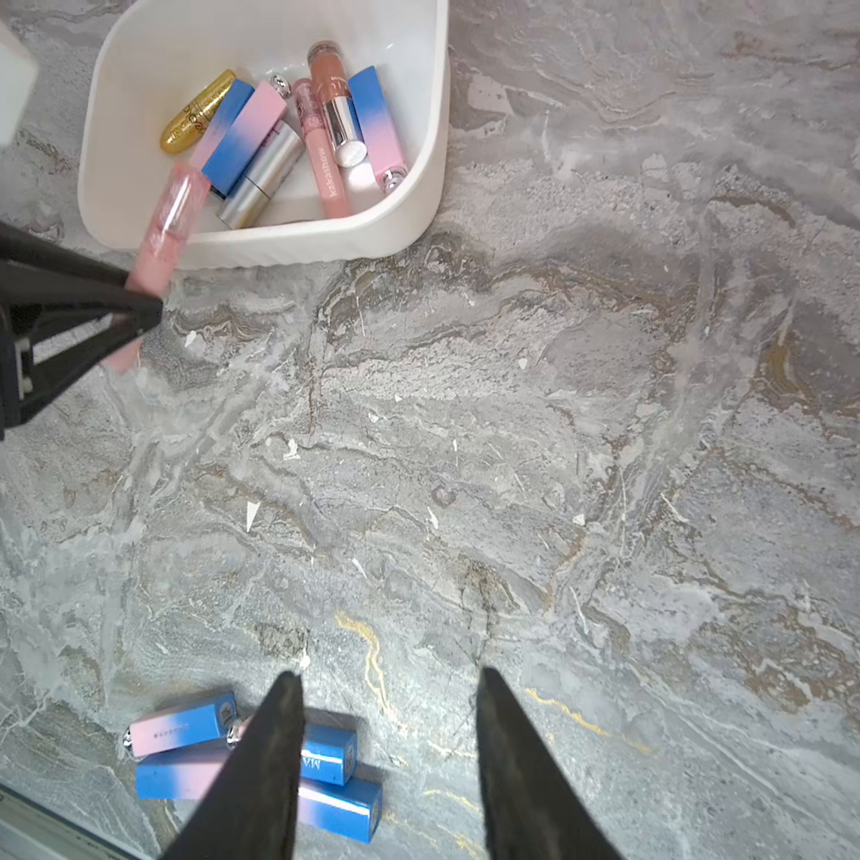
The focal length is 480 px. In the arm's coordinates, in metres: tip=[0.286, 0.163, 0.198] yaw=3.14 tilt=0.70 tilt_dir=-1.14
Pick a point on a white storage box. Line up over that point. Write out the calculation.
White storage box: at (173, 43)
Going straight down, the gripper lands at: (506, 574)
Error right in the picture ≈ -0.215 m
Error up in the picture ≈ 0.339 m
Picture right, in the arm's axes = (cos(yaw), sin(yaw)) = (cos(3.14), sin(3.14)) = (-1.000, 0.002)
Picture up, in the arm's axes = (-sin(yaw), cos(yaw)) = (-0.002, -1.000)
Move = error right × picture right + error up × picture up = -0.215 × (-1.000, 0.002) + 0.339 × (-0.002, -1.000) = (0.214, -0.339) m
Goal = tip + move = (0.286, 0.163) + (0.214, -0.339) = (0.500, -0.176) m
Length of the move = √(0.214² + (-0.339)²) = 0.401 m
Lined up before the move (within 0.02 m)? 0.401 ≥ 0.02, so no
